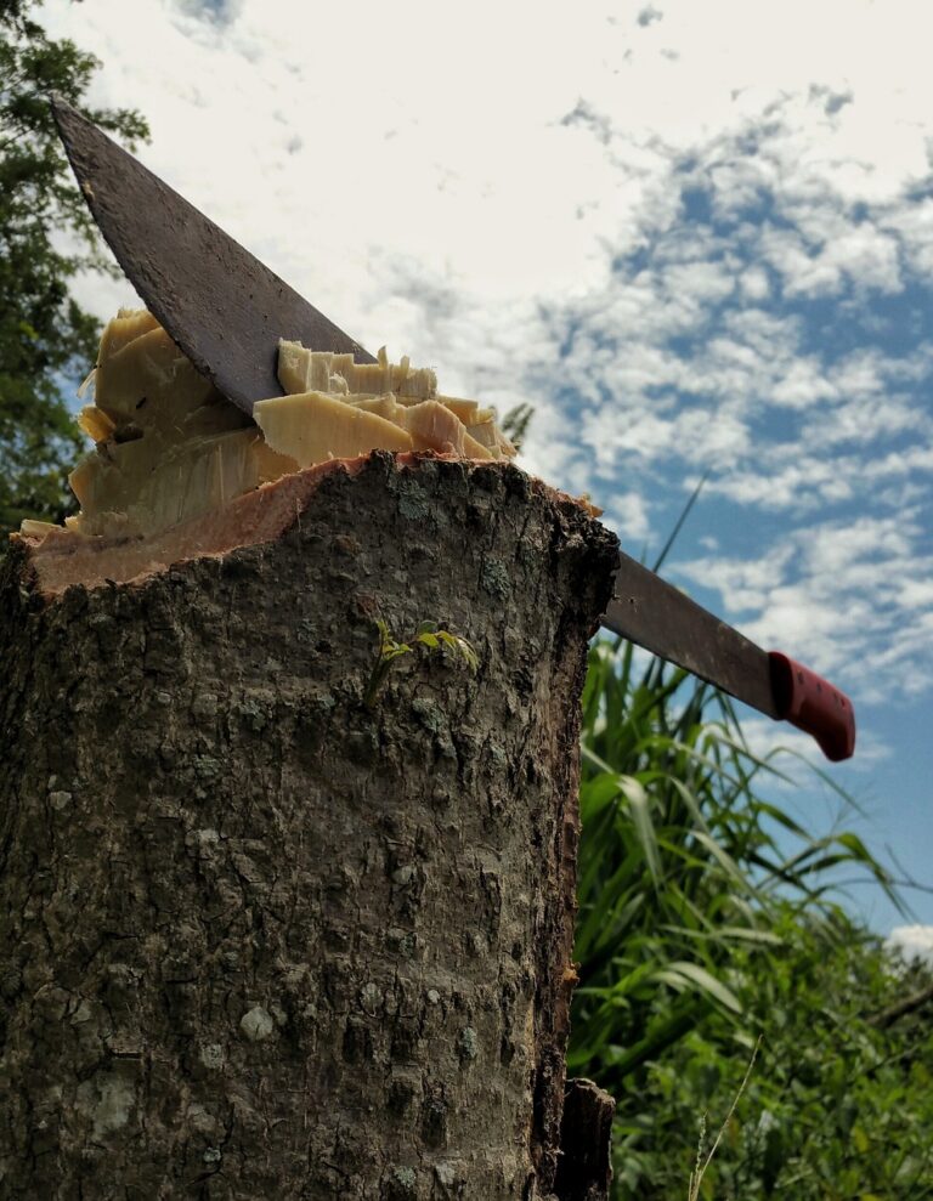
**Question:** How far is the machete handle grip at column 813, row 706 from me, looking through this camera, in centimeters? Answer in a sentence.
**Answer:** From where the picture was taken, the machete handle grip at column 813, row 706 is about 127.2 centimeters away.

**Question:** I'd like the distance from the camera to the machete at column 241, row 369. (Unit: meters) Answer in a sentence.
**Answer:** The distance from the camera to the machete at column 241, row 369 is 0.709 meters.

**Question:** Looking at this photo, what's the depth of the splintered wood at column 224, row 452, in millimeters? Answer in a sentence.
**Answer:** Looking through the camera, the splintered wood at column 224, row 452 is about 691 millimeters away.

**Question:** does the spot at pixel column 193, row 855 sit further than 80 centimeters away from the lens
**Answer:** No

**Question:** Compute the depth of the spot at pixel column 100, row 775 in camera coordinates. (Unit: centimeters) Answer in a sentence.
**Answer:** Seen from the camera, the spot at pixel column 100, row 775 lies at a depth of 62.8 centimeters.

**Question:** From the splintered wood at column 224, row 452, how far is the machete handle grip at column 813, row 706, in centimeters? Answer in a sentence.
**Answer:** The real-world distance between the splintered wood at column 224, row 452 and the machete handle grip at column 813, row 706 is approximately 70.4 centimeters.

